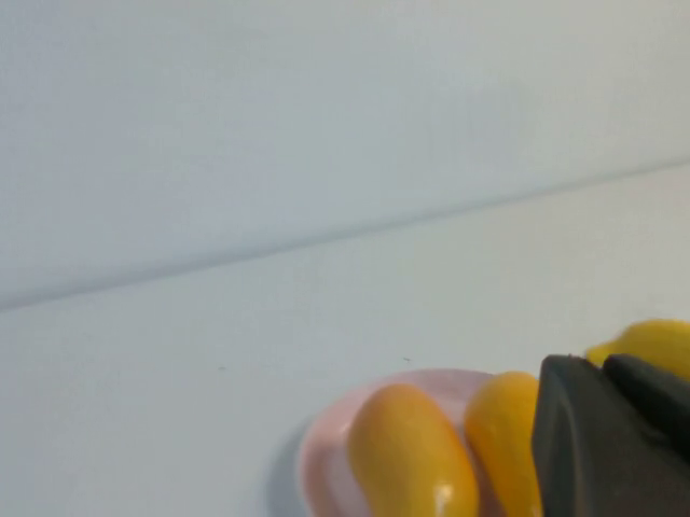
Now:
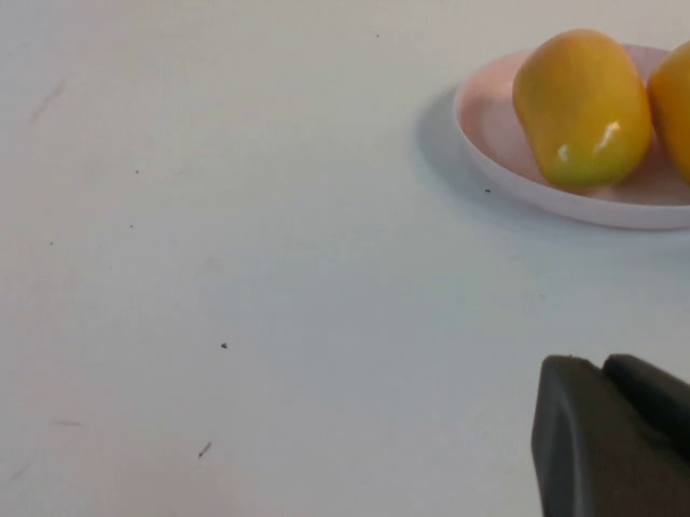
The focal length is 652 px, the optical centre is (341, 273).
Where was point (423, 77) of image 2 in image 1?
[269, 421]
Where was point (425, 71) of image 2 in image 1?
[270, 413]
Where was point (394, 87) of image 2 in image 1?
[242, 440]
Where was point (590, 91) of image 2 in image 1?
[412, 462]
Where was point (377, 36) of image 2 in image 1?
[221, 378]
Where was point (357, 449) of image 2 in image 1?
out of view
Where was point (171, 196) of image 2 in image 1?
out of view
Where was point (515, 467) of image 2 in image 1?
out of view
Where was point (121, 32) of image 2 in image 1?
out of view
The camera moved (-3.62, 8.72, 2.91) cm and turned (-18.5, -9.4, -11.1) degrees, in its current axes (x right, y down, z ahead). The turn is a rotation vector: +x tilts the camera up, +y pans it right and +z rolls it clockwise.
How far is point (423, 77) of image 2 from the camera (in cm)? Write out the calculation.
Match in image 1: (269, 421)
Lens distortion: small
Corrected for the turn = (269, 421) rotated by (18.5, 9.4, 11.1) degrees = (371, 202)
Disparity in y = 202 − 77 = 125 px
Pixels from centre = 202 − 273 = -71 px
Depth = (focal length × move down − pixels from centre × move ahead) ÷ disparity = (652 × 8.72 − (-71) × 2.91) ÷ 125 = (5685.44 − (-206.61)) ÷ 125 = 5892.05 ÷ 125 = 47.1 cm
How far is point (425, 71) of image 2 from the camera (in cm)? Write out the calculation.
Match in image 1: (270, 413)
Lens distortion: small
Corrected for the turn = (270, 413) rotated by (18.5, 9.4, 11.1) degrees = (373, 195)
Disparity in y = 195 − 71 = 124 px
Pixels from centre = 195 − 273 = -78 px
Depth = (focal length × move down − pixels from centre × move ahead) ÷ disparity = (652 × 8.72 − (-78) × 2.91) ÷ 124 = (5685.44 − (-226.98)) ÷ 124 = 5912.42 ÷ 124 = 47.7 cm
